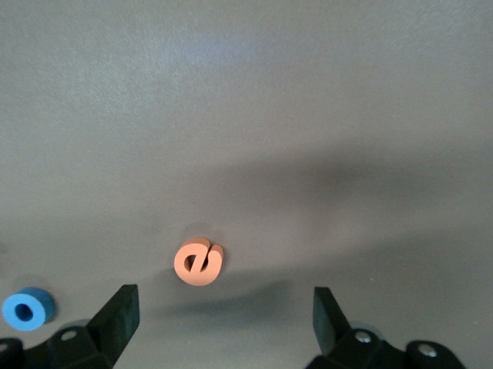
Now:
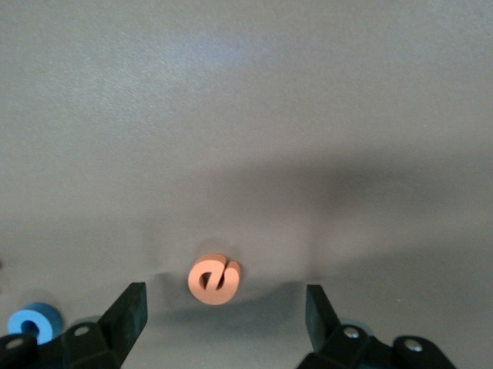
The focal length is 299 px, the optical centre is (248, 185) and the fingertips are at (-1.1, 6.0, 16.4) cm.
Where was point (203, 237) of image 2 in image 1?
[193, 228]
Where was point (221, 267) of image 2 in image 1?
[205, 250]
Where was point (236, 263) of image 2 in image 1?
[219, 246]
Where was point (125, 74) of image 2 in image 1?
[111, 67]
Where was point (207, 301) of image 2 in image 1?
[192, 283]
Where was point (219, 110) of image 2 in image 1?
[201, 101]
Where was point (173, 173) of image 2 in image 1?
[159, 162]
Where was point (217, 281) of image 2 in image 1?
[201, 263]
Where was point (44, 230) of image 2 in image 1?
[37, 218]
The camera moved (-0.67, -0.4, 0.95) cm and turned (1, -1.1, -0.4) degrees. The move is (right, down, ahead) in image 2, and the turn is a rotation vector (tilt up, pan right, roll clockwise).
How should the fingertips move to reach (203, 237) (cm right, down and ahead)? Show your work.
Match in image 1: (193, 228)
Lens distortion: small
Without the rotation = (193, 228) rotated by (-1, 1.1, 0.4) degrees = (198, 233)
Disparity in x = 198 − 203 = -5 px, too small to triangulate
Estimated depth ≈ 15.7 cm
Right of the camera = (x − centre x) × depth ÷ focal length = (203 − 248) × 15.7 ÷ 299 = -2.4 cm
Down from the camera = (y − centre y) × depth ÷ focal length = (237 − 185) × 15.7 ÷ 299 = 2.7 cm
From the fingertips = (right, down, depth) − fingertips = (-2.4, 2.7, 15.7) − (-1.1, 6.0, 16.4) = (-1.3, -3.3, -0.7) cm
Between the fingers? no
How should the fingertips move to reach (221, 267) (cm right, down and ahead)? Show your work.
Match in image 1: (205, 250)
Lens distortion: small
Without the rotation = (205, 250) rotated by (-1, 1.1, 0.4) degrees = (210, 255)
Disparity in y = 255 − 267 = -12 px
Pixels from centre = 255 − 185 = 70 px
Depth = (focal length × move down − pixels from centre × move ahead) ÷ disparity = (299 × (-0.4) − 70 × 0.95) ÷ (-12) = (-119.6 − 66.5) ÷ (-12) = -186.1 ÷ (-12) = 15.5 cm
Right of the camera = (x − centre x) × depth ÷ focal length = (221 − 248) × 15.5 ÷ 299 = -1.4 cm
Down from the camera = (y − centre y) × depth ÷ focal length = (267 − 185) × 15.5 ÷ 299 = 4.3 cm
From the fingertips = (right, down, depth) − fingertips = (-1.4, 4.3, 15.5) − (-1.1, 6.0, 16.4) = (-0.3, -1.7, -0.9) cm
Between the fingers? maybe
